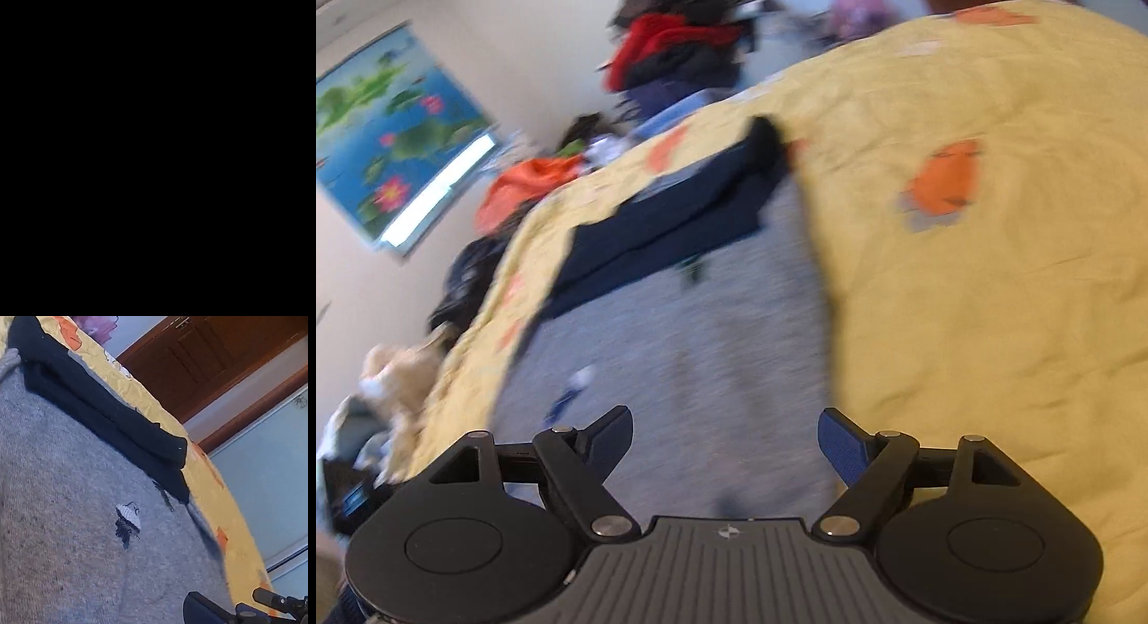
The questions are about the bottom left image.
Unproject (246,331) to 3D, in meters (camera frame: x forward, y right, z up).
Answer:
(2.477, 0.857, 1.219)

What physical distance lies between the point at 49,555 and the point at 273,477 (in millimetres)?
1402

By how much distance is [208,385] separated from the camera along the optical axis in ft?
8.994

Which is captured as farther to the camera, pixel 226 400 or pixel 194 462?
pixel 226 400

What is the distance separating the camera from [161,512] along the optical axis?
1.270 feet

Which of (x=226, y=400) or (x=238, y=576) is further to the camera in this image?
(x=226, y=400)

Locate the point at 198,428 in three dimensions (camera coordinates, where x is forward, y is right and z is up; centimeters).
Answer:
(284.2, 41.3, 38.0)

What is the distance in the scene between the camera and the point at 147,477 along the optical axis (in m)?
0.421

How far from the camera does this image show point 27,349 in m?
0.309

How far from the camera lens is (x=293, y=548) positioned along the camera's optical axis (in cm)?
117.0

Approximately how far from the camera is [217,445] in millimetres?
1743

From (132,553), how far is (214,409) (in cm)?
272.3

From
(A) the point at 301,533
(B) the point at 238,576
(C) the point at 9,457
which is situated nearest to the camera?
(C) the point at 9,457

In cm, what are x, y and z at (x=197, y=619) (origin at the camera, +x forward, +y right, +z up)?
(12.0, 2.1, -6.2)

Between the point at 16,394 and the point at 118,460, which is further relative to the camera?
the point at 118,460

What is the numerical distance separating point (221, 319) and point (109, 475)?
8.131 feet

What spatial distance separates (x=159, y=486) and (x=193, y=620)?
1.051 feet

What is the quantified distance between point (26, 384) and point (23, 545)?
18.3cm

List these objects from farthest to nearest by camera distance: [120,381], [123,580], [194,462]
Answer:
[194,462]
[120,381]
[123,580]

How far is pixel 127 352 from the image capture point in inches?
94.19

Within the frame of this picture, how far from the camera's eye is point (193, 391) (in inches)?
108.52

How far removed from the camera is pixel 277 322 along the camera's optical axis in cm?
247.3

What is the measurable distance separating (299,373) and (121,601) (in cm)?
175.9
